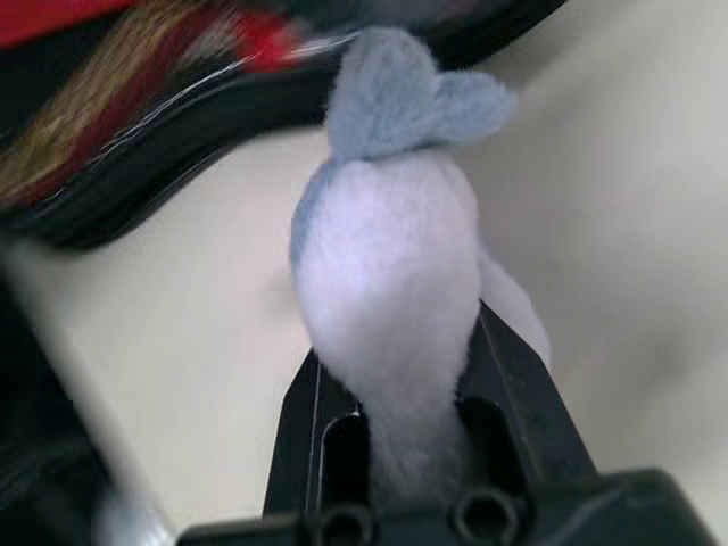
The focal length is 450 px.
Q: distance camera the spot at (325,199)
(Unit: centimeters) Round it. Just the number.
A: 7
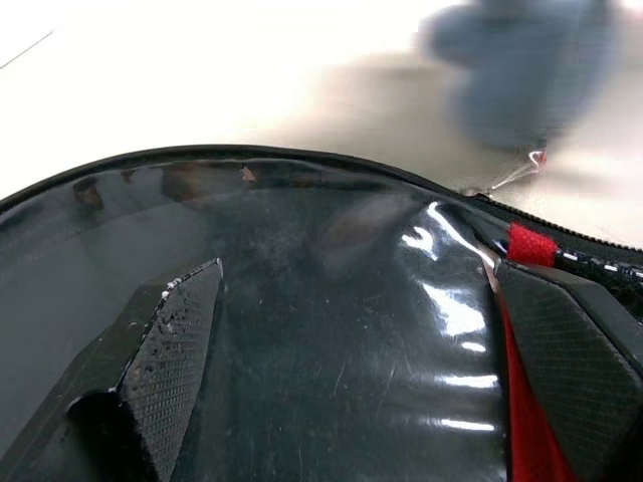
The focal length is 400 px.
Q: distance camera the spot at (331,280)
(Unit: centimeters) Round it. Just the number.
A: 11
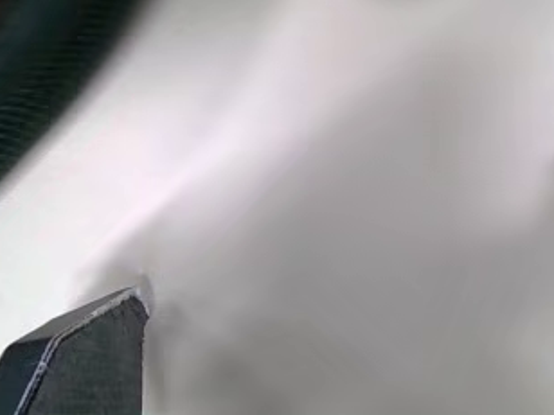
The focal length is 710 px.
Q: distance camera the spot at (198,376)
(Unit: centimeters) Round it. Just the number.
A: 11
